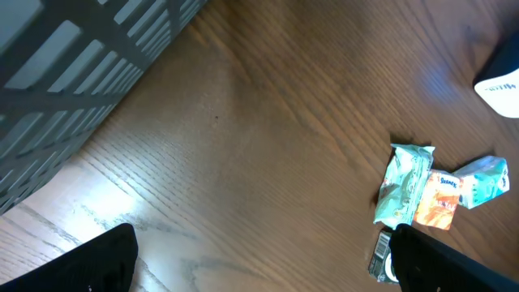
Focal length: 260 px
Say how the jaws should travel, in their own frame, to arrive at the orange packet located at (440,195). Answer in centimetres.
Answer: right 24.0 centimetres / down 14.0 centimetres / forward 21.4 centimetres
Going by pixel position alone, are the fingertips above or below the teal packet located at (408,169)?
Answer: below
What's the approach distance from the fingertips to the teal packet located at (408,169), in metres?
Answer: about 0.213 metres
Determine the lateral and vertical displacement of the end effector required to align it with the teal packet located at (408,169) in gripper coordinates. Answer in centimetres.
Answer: right 18.6 centimetres / down 10.0 centimetres
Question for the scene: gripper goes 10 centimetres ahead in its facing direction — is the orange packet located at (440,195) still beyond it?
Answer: yes
